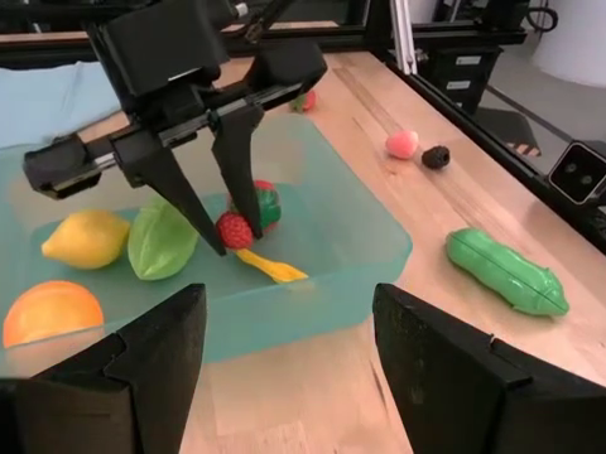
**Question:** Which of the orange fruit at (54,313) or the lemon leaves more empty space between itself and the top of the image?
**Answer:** the orange fruit

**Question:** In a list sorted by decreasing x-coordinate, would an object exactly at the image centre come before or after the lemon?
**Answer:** before

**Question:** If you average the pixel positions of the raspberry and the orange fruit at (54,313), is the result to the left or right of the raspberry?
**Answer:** left

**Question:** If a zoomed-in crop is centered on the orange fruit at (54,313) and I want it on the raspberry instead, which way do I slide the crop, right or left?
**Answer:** right

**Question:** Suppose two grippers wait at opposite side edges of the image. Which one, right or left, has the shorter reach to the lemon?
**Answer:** left

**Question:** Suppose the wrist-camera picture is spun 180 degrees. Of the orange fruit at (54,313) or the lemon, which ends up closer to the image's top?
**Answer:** the orange fruit

